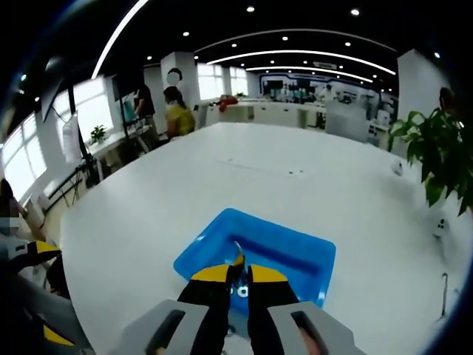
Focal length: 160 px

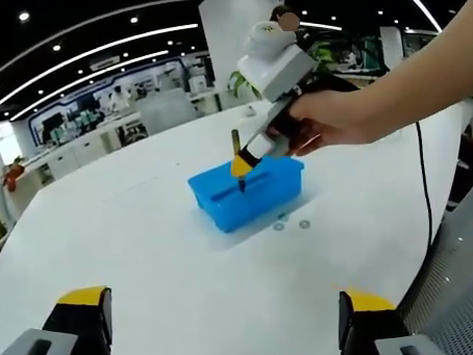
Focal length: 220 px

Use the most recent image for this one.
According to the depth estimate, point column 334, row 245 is 0.25 metres from the camera.
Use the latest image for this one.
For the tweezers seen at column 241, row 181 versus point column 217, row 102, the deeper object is point column 217, row 102.
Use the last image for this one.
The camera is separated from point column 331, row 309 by 0.18 metres.
